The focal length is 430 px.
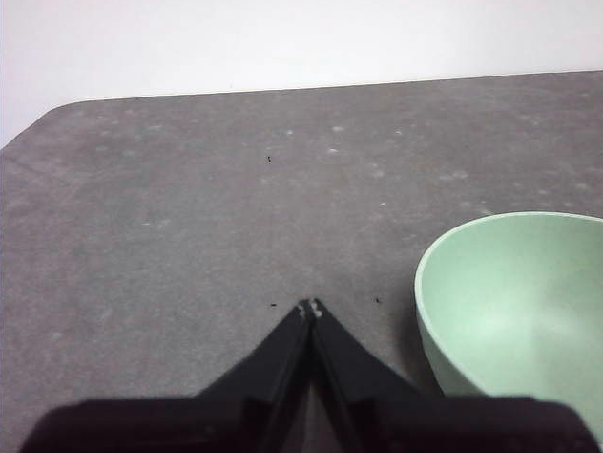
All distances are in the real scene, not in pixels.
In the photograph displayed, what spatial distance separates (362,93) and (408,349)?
0.542 m

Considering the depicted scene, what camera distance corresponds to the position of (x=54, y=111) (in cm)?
70.8

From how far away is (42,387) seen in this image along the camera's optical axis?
0.258 metres

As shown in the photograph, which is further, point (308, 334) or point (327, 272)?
point (327, 272)

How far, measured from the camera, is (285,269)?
339mm

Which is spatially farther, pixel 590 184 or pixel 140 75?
pixel 140 75

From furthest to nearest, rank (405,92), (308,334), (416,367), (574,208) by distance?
(405,92)
(574,208)
(416,367)
(308,334)

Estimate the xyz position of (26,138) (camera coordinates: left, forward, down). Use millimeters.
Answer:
(383, 614, -123)

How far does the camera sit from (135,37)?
0.703 metres

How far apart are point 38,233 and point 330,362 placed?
39.4 centimetres

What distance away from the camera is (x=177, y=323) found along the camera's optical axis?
296mm

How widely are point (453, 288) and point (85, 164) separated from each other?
455mm

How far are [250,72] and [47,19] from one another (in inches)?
12.57

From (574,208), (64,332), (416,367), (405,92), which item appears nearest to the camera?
(416,367)

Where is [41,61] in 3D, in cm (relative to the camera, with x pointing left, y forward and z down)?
(42.1, 71.2, -26.7)

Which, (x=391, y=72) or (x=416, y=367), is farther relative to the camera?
(x=391, y=72)

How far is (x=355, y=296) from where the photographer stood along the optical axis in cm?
30.9

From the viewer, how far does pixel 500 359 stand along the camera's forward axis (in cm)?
24.8

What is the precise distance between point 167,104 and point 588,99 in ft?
2.133

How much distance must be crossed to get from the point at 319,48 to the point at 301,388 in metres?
0.707

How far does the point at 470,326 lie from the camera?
25.4 centimetres

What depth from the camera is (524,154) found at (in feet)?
1.619

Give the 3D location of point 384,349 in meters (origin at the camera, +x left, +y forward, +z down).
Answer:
(-0.052, 0.269, 0.076)
